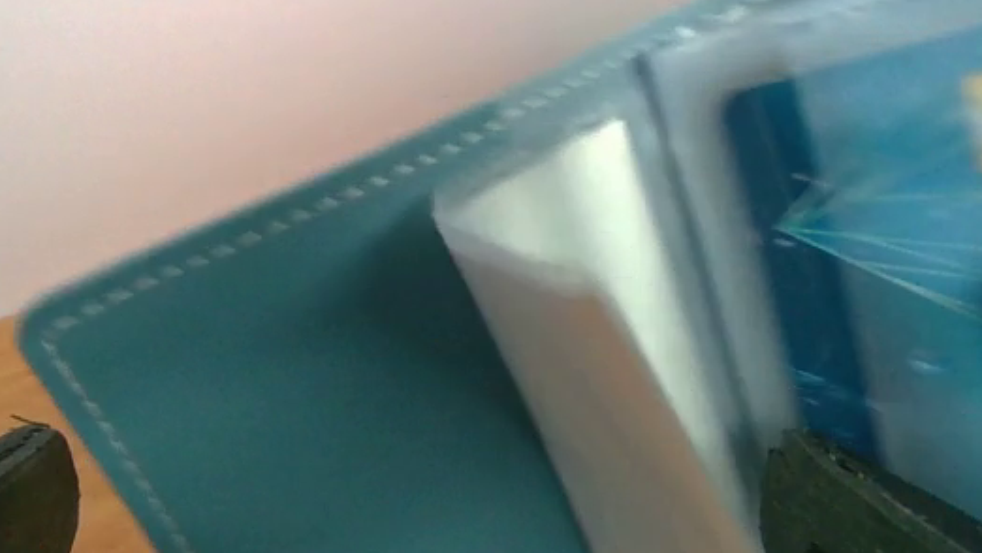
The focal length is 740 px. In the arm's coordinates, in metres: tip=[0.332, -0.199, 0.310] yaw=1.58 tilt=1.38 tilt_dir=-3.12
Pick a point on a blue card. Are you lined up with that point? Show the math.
Blue card: pixel (890, 200)
Spot straight below the gripper: (418, 473)
Offset right in the image ≈ 0.053 m
Offset up in the image ≈ 0.008 m
Image right, in the arm's axes = (cos(yaw), sin(yaw)) = (cos(1.58), sin(1.58)) = (-0.009, 1.000)
Image up, in the arm's axes = (-sin(yaw), cos(yaw)) = (-1.000, -0.009)
Move = offset right * image right + offset up * image up = 0.053 * (-0.009, 1.000) + 0.008 * (-1.000, -0.009) = (-0.008, 0.053) m
Target = tip + move = (0.332, -0.199) + (-0.008, 0.053) = (0.324, -0.146) m
Distance to move = sqrt((-0.008)^2 + 0.053^2) = 0.054 m
Lined up (within 0.02 m)? 0.054 >= 0.02, so no
